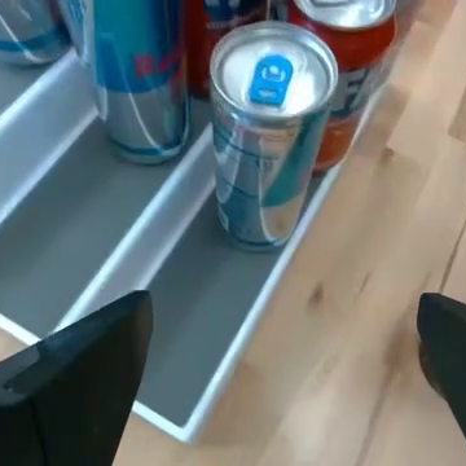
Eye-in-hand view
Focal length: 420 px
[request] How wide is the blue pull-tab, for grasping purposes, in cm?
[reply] 1.3
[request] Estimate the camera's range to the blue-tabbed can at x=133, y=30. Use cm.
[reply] 16.8
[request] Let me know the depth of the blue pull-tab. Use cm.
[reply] 16.8
